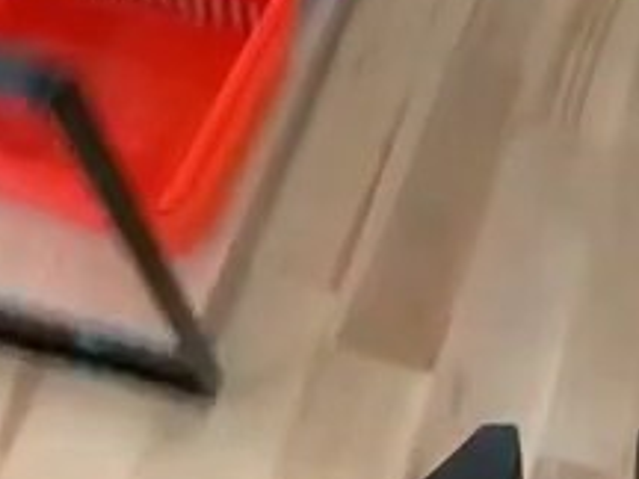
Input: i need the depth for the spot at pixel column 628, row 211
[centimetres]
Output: about 37.8 cm
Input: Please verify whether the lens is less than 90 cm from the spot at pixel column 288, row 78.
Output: yes
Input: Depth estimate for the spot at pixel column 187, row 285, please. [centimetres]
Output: about 32.9 cm
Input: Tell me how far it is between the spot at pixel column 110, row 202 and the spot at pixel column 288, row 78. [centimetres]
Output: about 14.4 cm
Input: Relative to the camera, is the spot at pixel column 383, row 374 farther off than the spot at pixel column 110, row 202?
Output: yes
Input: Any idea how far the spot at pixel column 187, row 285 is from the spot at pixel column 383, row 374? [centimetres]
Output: about 8.0 cm
